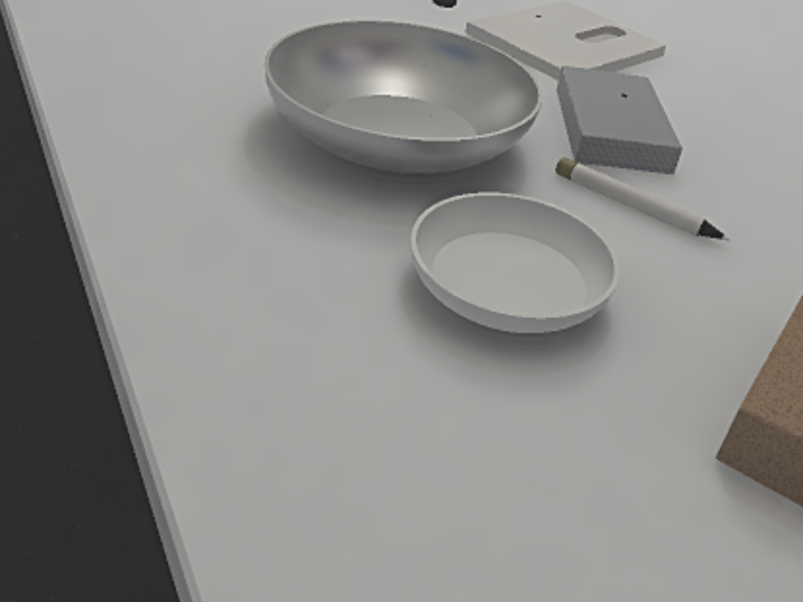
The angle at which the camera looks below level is 39°.
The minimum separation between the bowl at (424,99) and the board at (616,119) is 1.1 inches.
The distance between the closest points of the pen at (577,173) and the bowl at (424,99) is 0.9 inches.
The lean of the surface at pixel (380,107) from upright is 90°.
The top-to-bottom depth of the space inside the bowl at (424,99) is 1.3 inches.
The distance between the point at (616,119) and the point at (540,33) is 5.6 inches.
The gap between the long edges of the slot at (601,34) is 0.7 inches.
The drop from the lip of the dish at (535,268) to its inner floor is 0.6 inches.
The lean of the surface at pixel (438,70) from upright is 44°.
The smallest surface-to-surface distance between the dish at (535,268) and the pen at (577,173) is 2.2 inches.
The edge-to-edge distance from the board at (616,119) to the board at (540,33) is 0.3 inches.
